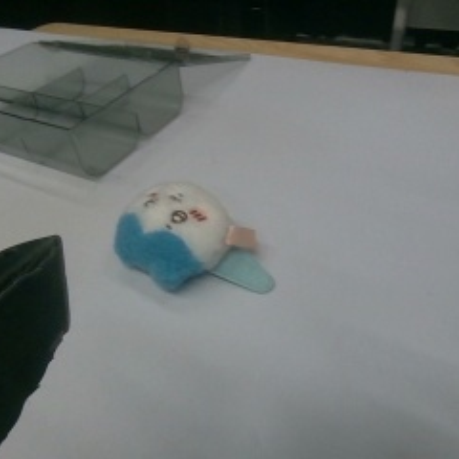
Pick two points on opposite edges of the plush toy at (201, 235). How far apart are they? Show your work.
True span ≈ 7.2 cm
Edge pixels: (117, 234), (255, 237)
Apparent span = √((255 − 117)² + (237 − 234)²) = 138 px
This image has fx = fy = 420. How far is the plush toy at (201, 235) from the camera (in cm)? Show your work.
Distance from the camera = focal length × true span / apparent span = 420 × 7.2 / 138 = 21.9 cm
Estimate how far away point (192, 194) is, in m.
0.221
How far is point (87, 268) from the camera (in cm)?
23.4
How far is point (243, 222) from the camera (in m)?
0.252
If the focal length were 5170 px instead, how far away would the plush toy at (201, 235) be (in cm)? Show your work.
Distance from the camera = focal length × true span / apparent span = 5170 × 7.2 / 138 = 269.7 cm
